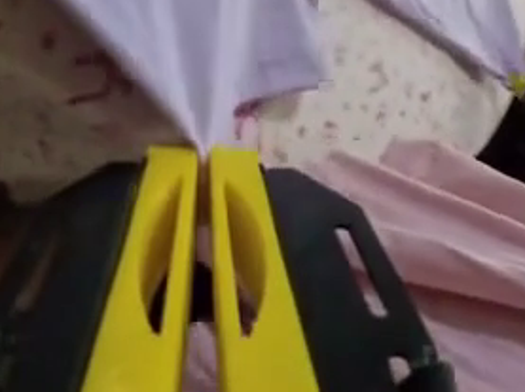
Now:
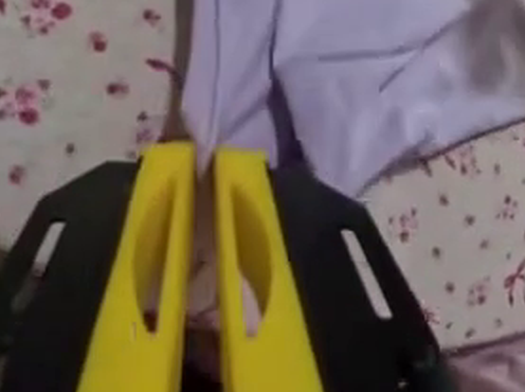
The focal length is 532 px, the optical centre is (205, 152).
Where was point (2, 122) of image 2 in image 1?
out of view
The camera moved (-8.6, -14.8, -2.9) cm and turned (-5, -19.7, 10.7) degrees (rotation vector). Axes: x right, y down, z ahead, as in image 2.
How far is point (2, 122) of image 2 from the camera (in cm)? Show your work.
In image 1: out of view, so can't triangulate
Depth ≈ 18.9 cm
